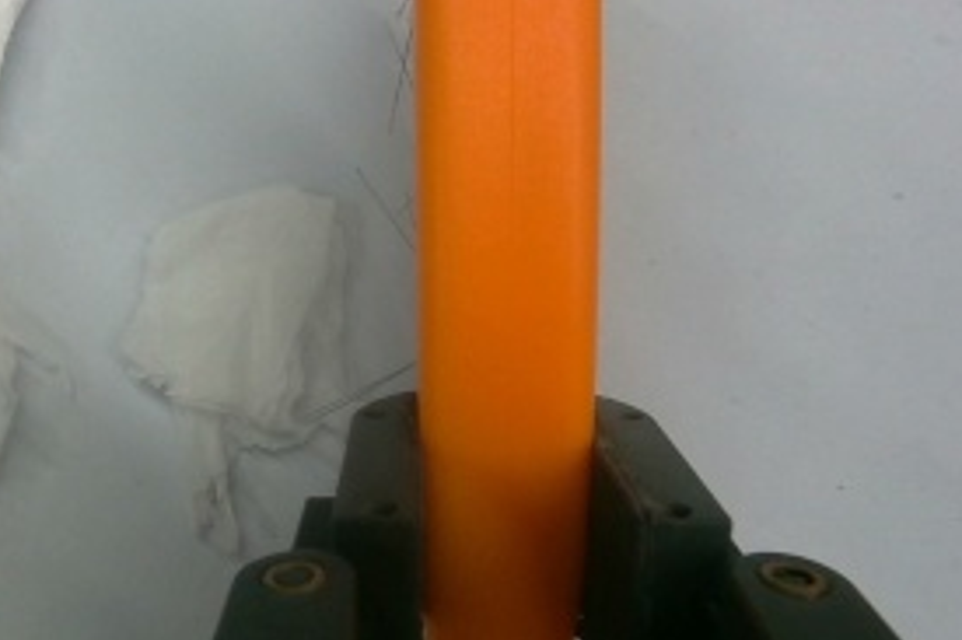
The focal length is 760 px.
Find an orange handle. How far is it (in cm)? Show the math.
Pixel: (508, 347)
Edge pixels: (421, 416), (592, 416)
Apparent size = 592 − 421 = 171 px
True size ≈ 2.0 cm
Depth = focal length × true size / apparent size = 760 × 2.0 / 171 = 8.9 cm
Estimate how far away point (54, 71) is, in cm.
16.4
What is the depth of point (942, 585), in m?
0.179
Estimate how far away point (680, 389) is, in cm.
17.6
